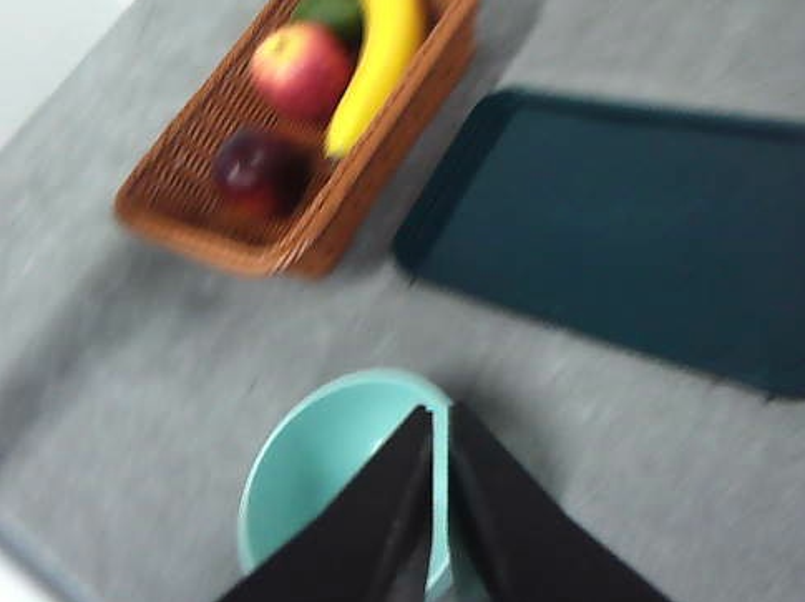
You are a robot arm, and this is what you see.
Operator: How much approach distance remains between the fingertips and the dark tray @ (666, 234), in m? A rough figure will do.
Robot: That'd be 0.29 meters.
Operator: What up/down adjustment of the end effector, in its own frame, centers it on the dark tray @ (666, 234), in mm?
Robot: Move the gripper 72 millimeters down.
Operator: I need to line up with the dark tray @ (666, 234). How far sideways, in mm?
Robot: 128 millimeters right, approximately.
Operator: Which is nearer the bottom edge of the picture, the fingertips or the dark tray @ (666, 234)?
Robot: The fingertips are closer to the bottom edge than the dark tray @ (666, 234).
